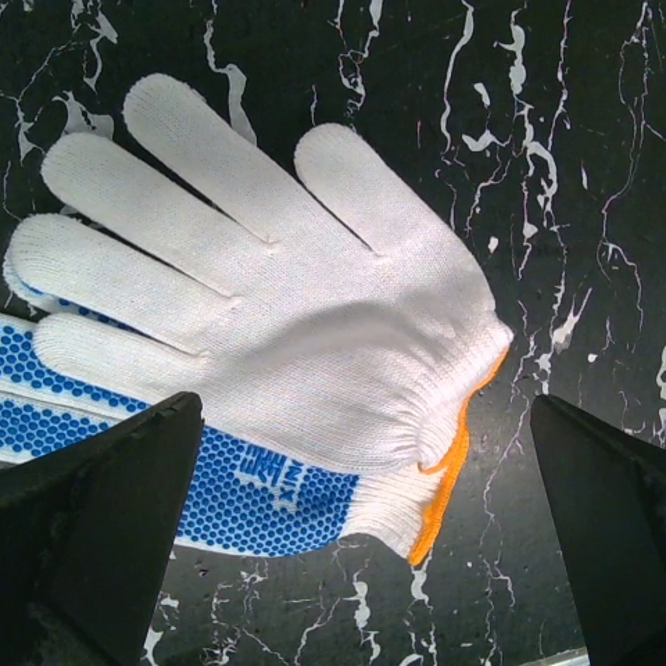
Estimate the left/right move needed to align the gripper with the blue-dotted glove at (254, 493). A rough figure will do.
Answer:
5 centimeters to the left.
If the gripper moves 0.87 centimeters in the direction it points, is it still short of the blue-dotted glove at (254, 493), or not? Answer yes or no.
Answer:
Yes.
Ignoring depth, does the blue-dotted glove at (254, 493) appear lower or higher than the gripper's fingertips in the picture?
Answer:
Lower.
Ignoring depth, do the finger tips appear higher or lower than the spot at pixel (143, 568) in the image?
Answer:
Higher.
